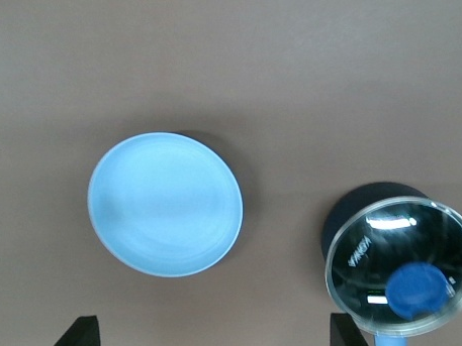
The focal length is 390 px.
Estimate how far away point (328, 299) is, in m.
0.54
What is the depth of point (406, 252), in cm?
42.5
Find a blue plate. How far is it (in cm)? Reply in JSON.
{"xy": [165, 204], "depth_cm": 51.9}
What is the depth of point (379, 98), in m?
0.47
